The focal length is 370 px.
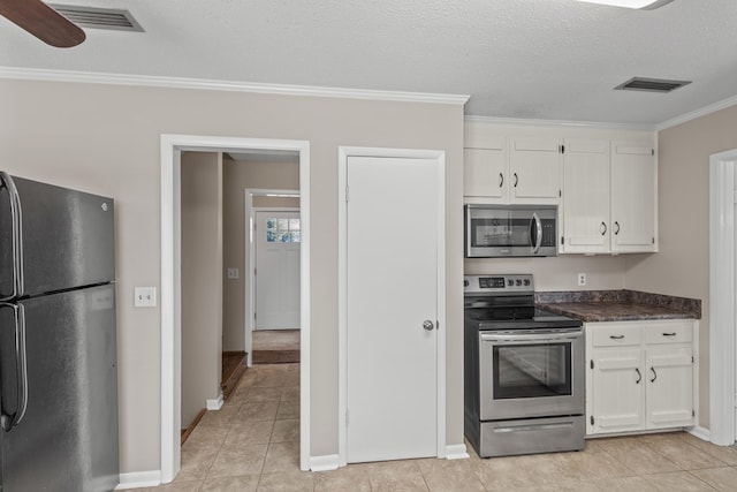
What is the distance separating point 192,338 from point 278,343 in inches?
86.0

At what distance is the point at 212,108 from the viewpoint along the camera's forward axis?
2338 mm

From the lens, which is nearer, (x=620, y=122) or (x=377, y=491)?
(x=377, y=491)

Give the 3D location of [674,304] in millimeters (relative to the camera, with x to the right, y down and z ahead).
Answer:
(2435, 468, 2980)

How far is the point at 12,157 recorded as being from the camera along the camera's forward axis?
2170 millimetres

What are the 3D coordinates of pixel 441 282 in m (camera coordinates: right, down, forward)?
(0.50, 0.25, 2.53)

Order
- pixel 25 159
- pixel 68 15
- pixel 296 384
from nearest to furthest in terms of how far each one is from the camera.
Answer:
pixel 68 15 → pixel 25 159 → pixel 296 384

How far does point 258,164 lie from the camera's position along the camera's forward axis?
473cm

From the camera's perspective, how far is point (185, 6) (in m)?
1.58

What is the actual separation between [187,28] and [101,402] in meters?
2.02

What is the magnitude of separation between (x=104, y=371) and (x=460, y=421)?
7.28 ft

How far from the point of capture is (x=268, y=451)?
2633mm

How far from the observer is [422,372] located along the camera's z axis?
253cm

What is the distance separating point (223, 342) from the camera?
4.55 meters

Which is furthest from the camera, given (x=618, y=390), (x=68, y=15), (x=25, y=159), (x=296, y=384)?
(x=296, y=384)

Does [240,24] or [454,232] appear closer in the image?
[240,24]

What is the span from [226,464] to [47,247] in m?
1.71

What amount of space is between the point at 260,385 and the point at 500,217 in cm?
289

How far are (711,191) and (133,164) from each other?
155 inches

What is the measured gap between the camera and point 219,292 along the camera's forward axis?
3359 mm

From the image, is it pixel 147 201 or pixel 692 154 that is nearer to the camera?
pixel 147 201

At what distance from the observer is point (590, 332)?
270 cm

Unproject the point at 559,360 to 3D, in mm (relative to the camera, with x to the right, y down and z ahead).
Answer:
(1347, 806, 2645)
